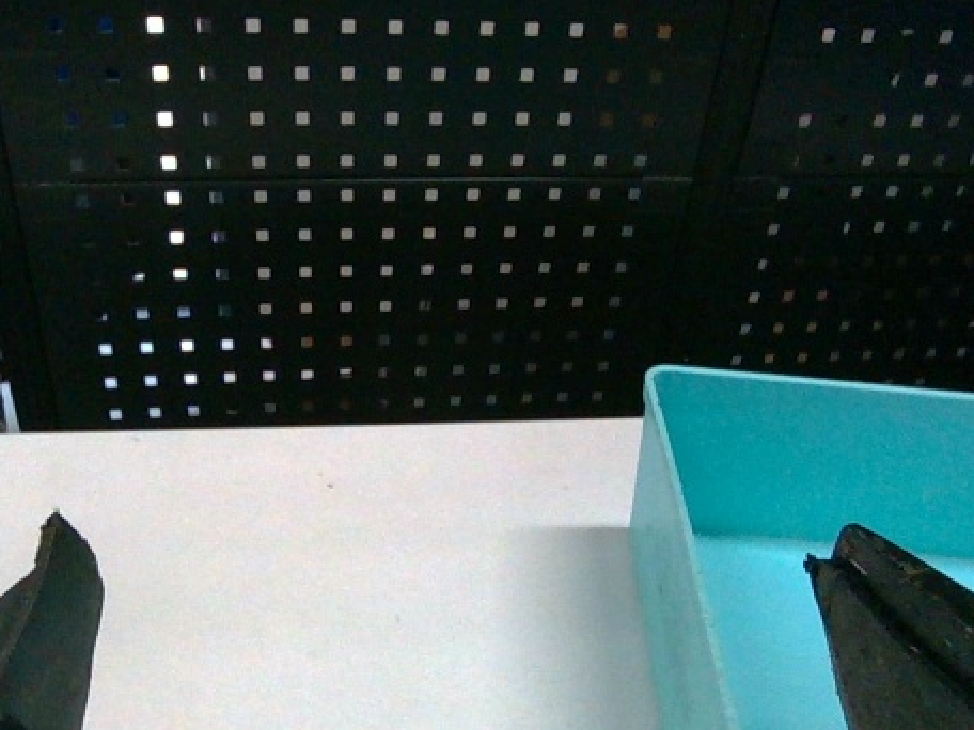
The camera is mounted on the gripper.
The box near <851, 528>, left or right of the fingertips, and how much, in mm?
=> 46 to the right
